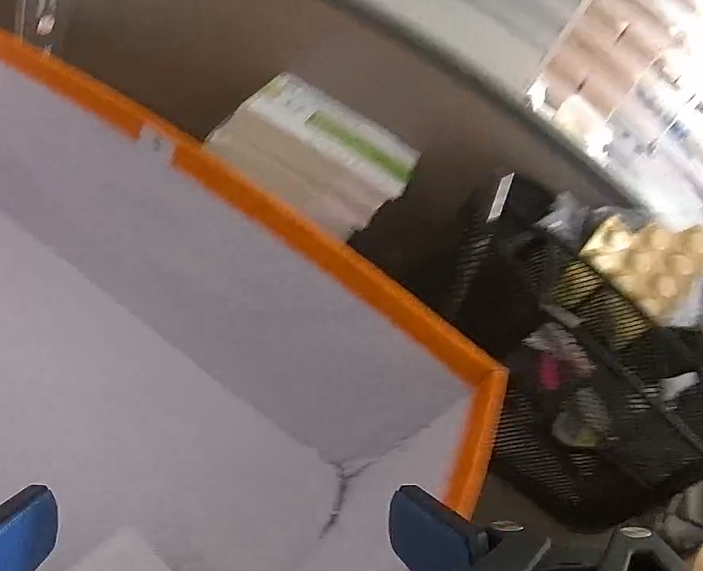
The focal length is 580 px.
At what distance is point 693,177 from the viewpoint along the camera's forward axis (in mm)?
293

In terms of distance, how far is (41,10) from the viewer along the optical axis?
270 mm

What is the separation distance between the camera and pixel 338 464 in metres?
0.25

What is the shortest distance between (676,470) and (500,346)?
0.12m

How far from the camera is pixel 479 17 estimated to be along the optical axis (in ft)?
0.94

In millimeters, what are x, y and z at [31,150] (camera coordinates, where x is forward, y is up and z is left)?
(217, 61, 131)

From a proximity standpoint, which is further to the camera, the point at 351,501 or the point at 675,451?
the point at 675,451

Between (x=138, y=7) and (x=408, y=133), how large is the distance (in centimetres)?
18.1

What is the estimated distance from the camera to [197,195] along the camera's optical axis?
200 mm

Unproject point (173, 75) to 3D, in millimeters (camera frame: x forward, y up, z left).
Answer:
(345, 136, 106)

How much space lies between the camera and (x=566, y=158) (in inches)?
12.19

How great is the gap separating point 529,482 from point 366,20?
0.27m

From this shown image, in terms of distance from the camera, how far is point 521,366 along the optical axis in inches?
11.19

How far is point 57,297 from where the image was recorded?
9.56 inches

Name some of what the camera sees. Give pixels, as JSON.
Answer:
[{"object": "black mesh organizer", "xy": [613, 382]}]

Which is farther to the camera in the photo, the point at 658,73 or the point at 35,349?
the point at 658,73

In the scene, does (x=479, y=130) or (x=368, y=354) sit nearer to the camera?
(x=368, y=354)

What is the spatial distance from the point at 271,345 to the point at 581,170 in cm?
20.3
